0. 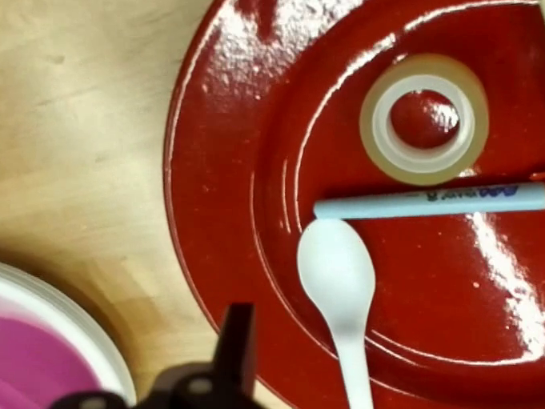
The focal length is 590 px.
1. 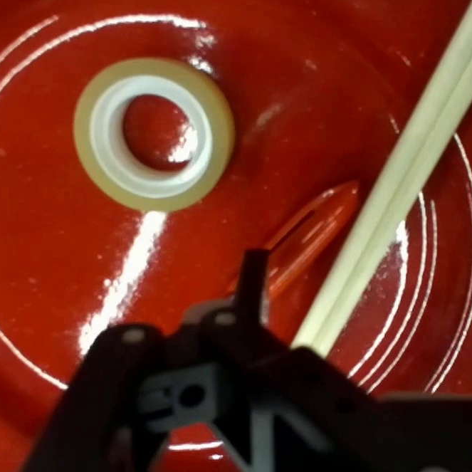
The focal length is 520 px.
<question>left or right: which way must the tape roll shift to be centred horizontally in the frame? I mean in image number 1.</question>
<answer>Right</answer>
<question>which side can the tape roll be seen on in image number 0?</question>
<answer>Right</answer>
